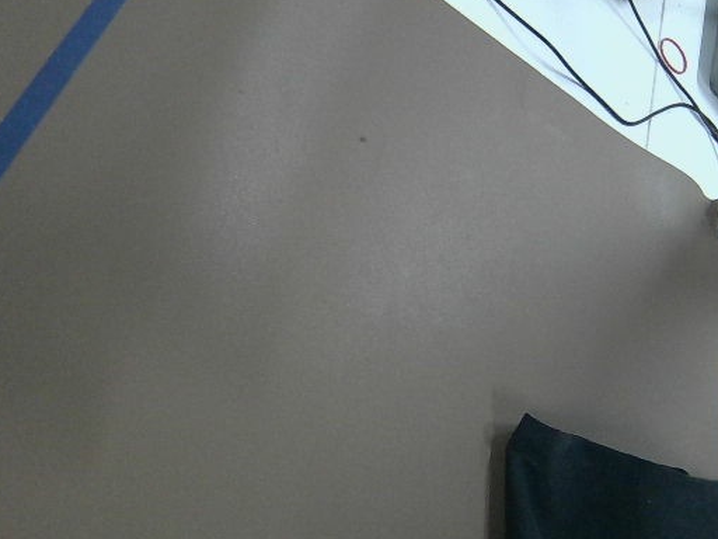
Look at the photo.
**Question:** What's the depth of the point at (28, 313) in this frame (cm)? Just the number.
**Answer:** 22.5

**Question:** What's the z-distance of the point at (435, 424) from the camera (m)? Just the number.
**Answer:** 0.284

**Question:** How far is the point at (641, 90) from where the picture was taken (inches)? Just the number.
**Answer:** 24.7

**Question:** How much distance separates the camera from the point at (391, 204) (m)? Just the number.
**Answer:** 0.311

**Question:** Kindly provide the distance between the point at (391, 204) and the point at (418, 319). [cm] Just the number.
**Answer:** 5.7

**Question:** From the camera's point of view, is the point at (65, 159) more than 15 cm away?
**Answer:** Yes

